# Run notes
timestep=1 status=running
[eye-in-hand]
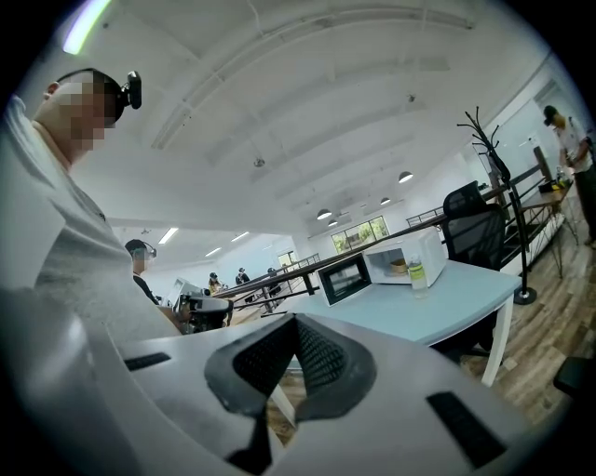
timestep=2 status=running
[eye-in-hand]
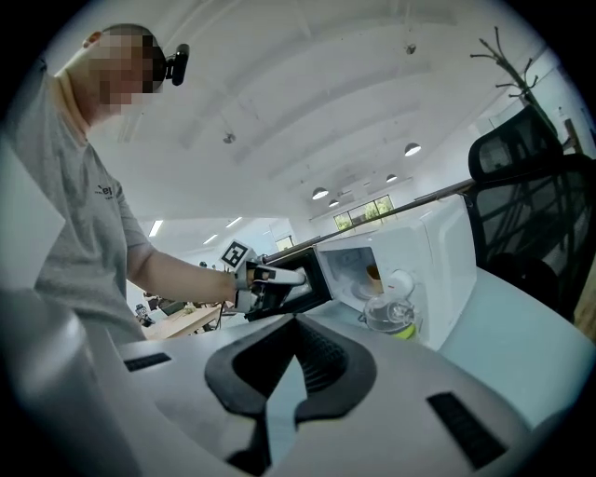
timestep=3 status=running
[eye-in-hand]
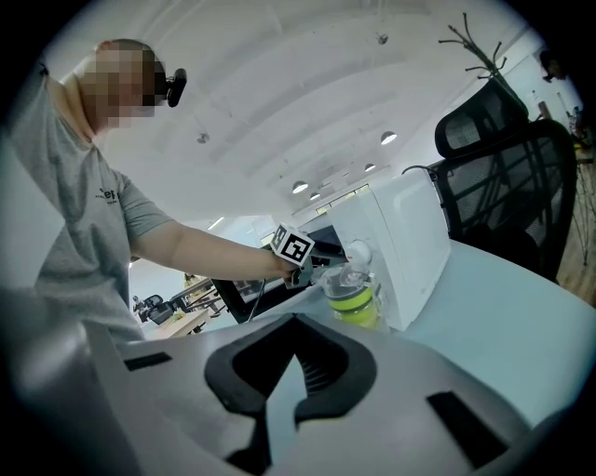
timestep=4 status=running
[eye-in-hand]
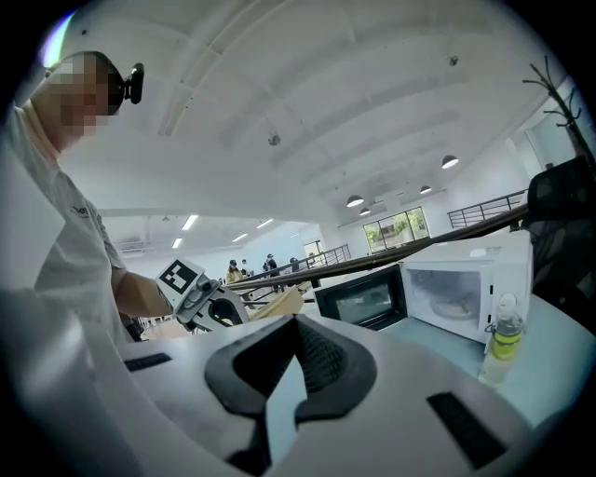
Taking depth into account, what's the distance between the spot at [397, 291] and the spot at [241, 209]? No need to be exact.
Measured in 3D, the distance from the spot at [397, 291] to the spot at [241, 209] is 2.6 m.

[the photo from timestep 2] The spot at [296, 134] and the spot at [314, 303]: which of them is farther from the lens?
Out of the spot at [296, 134] and the spot at [314, 303], the one further from the camera is the spot at [296, 134].

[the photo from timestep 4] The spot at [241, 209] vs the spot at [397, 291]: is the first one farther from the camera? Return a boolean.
true

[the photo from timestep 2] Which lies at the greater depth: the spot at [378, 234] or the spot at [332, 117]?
Looking at the spot at [378, 234] and the spot at [332, 117], the one further back is the spot at [332, 117].

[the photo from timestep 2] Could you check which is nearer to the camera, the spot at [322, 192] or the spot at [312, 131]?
Of the spot at [322, 192] and the spot at [312, 131], the one in front from the camera's view is the spot at [312, 131].

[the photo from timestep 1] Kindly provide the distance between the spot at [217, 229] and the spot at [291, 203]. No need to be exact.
A string stretched from the spot at [217, 229] to the spot at [291, 203] would measure 3.3 m.

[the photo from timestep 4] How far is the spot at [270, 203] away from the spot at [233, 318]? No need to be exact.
The 3D distance between the spot at [270, 203] and the spot at [233, 318] comes to 3.1 m.

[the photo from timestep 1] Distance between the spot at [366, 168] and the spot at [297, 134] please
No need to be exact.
The vector from the spot at [366, 168] to the spot at [297, 134] has a length of 3.1 m.

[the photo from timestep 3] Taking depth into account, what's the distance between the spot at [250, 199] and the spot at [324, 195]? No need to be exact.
The distance separating the spot at [250, 199] and the spot at [324, 195] is roughly 3.9 m.

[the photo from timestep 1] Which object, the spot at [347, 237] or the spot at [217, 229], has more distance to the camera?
Of the spot at [347, 237] and the spot at [217, 229], the more remote from the camera is the spot at [347, 237].

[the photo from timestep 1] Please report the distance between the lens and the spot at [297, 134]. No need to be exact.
Relative to the camera, the spot at [297, 134] sits at a depth of 2.6 m.

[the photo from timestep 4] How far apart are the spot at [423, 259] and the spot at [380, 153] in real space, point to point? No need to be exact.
Between the spot at [423, 259] and the spot at [380, 153], the distance is 4.6 m.

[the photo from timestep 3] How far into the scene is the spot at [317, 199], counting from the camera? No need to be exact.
Measured from the camera, the spot at [317, 199] is 6.8 m away.

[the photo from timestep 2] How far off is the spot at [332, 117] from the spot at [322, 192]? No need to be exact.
The direct distance between the spot at [322, 192] and the spot at [332, 117] works out to 2.0 m.

